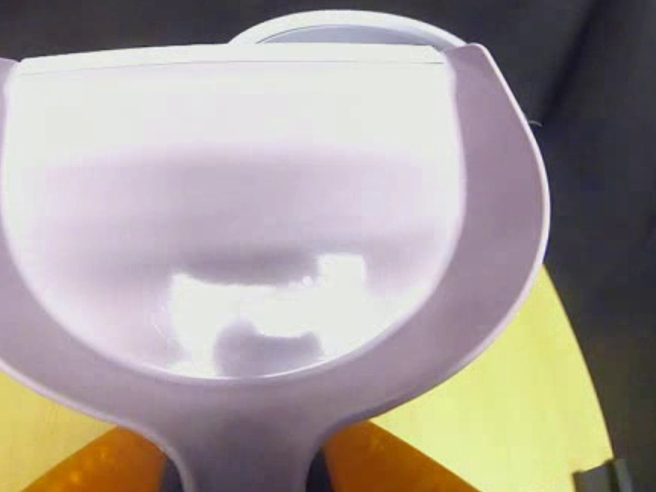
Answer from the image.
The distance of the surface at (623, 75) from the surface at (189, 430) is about 630 mm.
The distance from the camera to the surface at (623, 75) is 496 mm.
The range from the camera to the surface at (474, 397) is 404 mm.
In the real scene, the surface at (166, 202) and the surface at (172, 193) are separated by 4 mm, point to point.
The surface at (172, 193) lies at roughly 160 mm from the camera.
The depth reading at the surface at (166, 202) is 160 mm.
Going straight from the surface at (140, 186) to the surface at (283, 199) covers 50 mm.
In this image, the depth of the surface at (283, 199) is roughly 166 mm.
